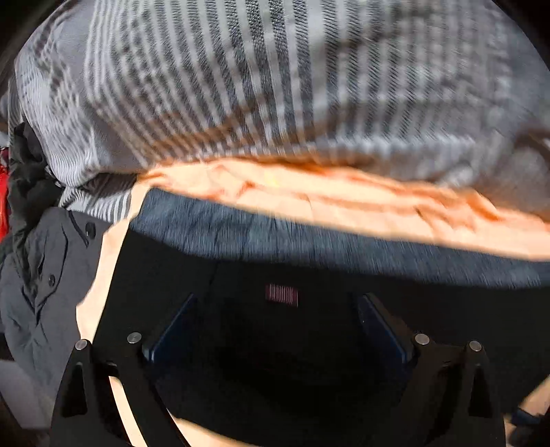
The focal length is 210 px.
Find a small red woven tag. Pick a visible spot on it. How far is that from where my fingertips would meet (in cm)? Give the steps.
Where the fingertips would meet: at (277, 288), depth: about 13.1 cm
Small red woven tag: at (281, 295), depth: about 12.5 cm
Forward = object depth - fingertip depth = 12.5 - 13.1 = -0.6 cm
Right of the fingertips: about 0.3 cm
Down from the fingertips: about 0.3 cm
Total distance = sqrt(forward^2 + right^2 + down^2) = sqrt((-0.6)^2 + 0.3^2 + 0.3^2) = 0.7 cm
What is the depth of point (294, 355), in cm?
10.5
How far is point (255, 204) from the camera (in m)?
0.152
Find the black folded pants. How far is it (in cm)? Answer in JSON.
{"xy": [309, 344], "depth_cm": 10.8}
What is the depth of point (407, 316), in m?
0.111
